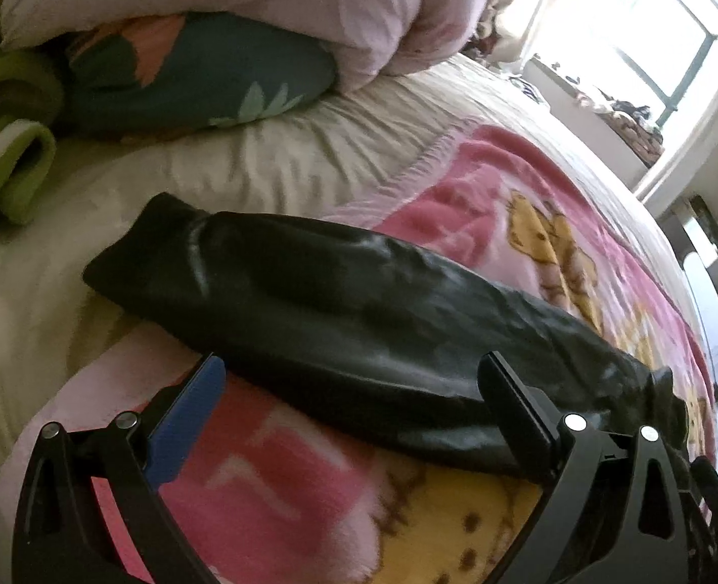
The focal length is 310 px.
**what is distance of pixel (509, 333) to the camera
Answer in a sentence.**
The distance from the camera to pixel (509, 333) is 22.4 centimetres.

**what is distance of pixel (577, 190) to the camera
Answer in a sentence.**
The distance from the camera to pixel (577, 190) is 50.2 centimetres.

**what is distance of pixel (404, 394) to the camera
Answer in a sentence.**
The distance from the camera to pixel (404, 394) is 16.6 centimetres.

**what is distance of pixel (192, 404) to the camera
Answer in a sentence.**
The distance from the camera to pixel (192, 404) is 8.3 centimetres.

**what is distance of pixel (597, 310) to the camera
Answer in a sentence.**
The distance from the camera to pixel (597, 310) is 32.9 centimetres.

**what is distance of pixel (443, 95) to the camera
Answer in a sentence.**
The distance from the camera to pixel (443, 95) is 60.0 centimetres.

